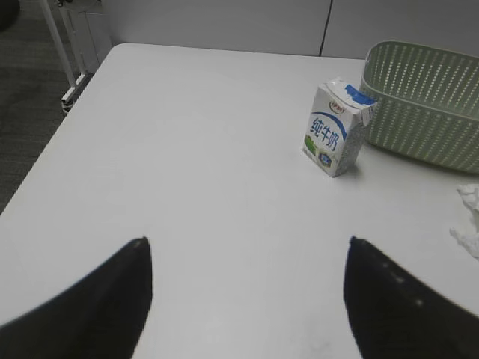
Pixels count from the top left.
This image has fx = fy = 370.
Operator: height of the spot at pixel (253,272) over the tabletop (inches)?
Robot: 0.0
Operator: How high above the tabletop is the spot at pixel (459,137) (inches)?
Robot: 2.6
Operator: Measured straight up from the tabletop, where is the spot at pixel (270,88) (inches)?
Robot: 0.0
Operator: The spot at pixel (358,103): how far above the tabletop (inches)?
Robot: 4.2
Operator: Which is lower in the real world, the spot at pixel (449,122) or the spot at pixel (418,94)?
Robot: spot at pixel (418,94)
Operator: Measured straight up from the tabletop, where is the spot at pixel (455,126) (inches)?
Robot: 3.2
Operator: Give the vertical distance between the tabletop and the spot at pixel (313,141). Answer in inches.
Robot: 1.2
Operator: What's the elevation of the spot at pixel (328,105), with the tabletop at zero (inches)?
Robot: 3.5
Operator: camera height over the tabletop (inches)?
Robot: 13.7
